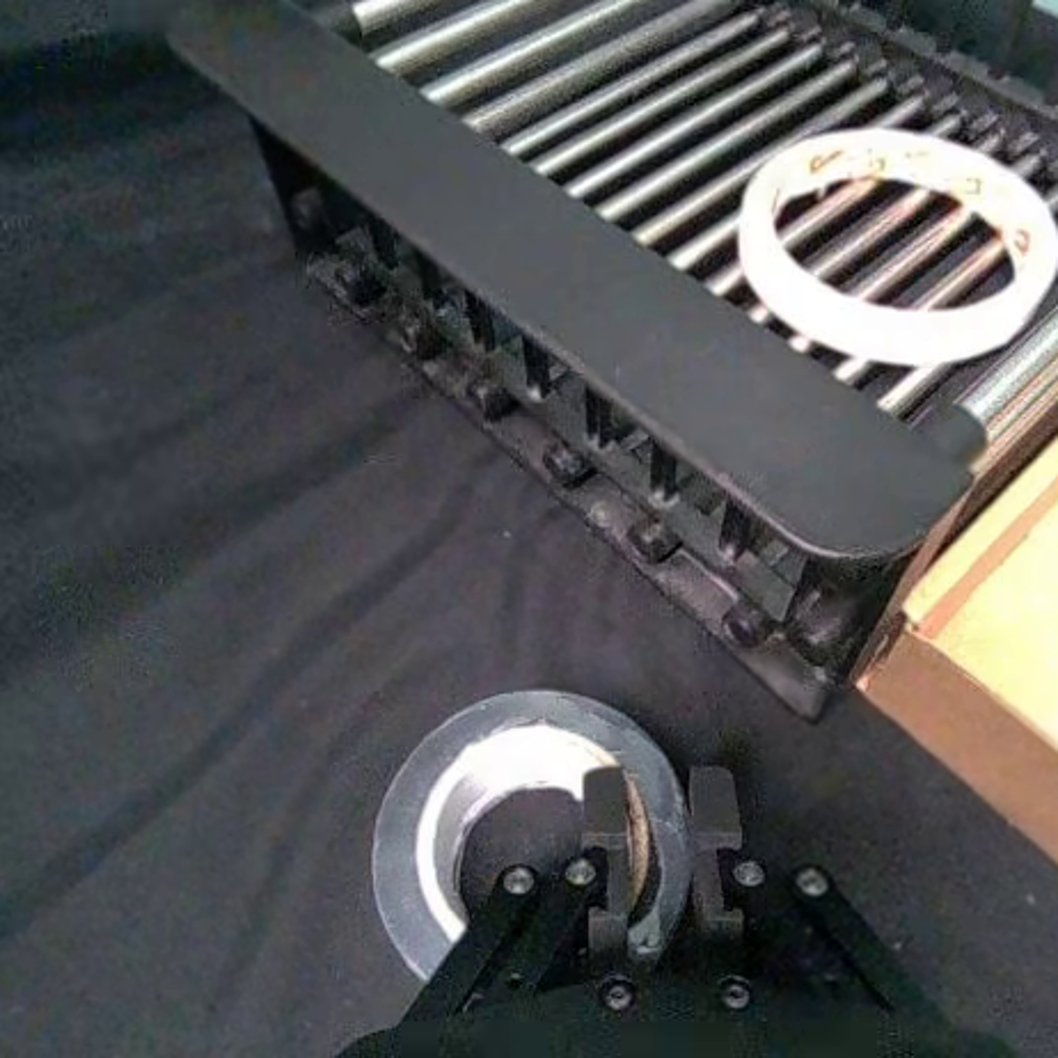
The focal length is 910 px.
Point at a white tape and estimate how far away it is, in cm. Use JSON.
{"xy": [882, 335], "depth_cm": 24.7}
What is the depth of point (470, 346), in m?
0.248
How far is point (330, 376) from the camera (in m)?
0.269
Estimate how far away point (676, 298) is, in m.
0.162
